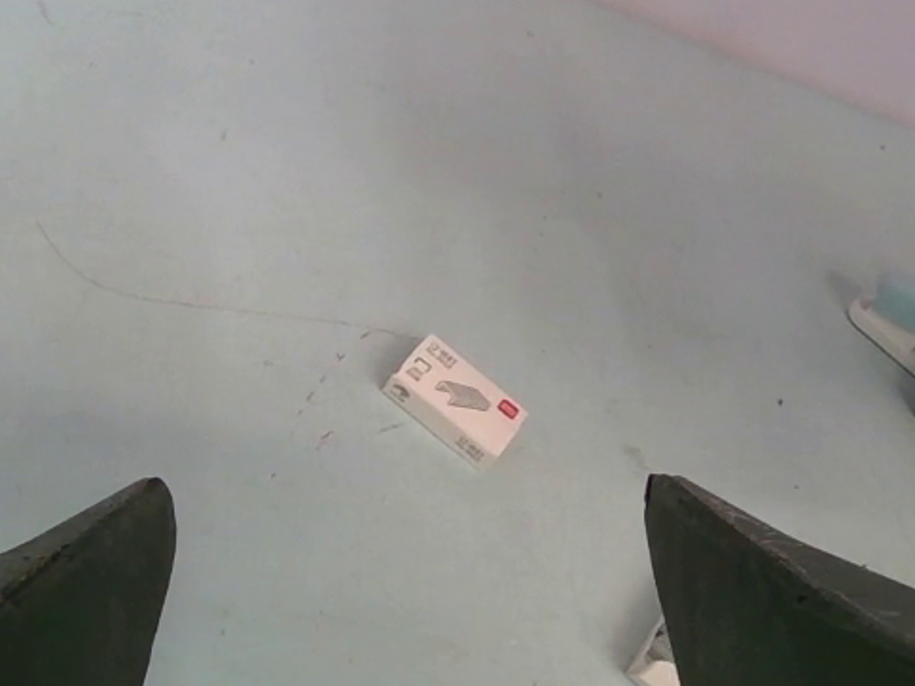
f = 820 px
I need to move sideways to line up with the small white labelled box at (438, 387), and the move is 11 mm right.
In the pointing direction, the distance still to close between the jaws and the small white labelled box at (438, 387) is 135 mm.
